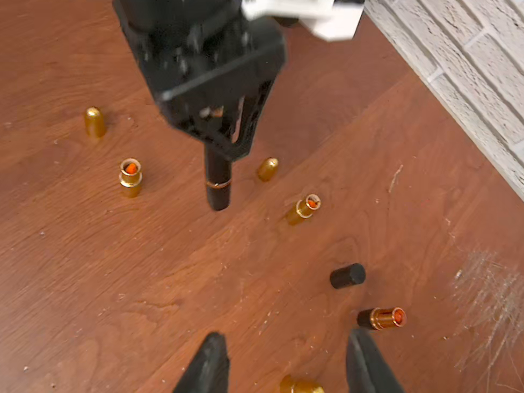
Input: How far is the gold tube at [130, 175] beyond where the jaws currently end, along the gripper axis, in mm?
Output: The gold tube at [130, 175] is 229 mm ahead.
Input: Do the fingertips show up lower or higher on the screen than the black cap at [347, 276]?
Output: In the picture, the fingertips appear lower than the black cap at [347, 276].
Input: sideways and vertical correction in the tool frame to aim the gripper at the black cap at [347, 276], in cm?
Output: The in-plane displacement from the gripper axis to the black cap at [347, 276] amounts to 5.4 cm to the right and 20.1 cm down.
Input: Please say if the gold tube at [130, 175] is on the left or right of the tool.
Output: I'm going with left.
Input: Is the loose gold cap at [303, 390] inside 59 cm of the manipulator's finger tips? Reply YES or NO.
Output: YES
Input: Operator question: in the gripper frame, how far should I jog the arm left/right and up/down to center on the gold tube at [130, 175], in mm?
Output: To line the gripper up with the gold tube at [130, 175] in its own frame, it should move 157 mm to the left and 85 mm down.
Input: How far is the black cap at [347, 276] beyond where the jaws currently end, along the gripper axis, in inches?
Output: It's 9.0 in.
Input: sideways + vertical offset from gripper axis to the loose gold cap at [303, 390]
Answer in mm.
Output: Shift 6 mm to the right and 230 mm down.
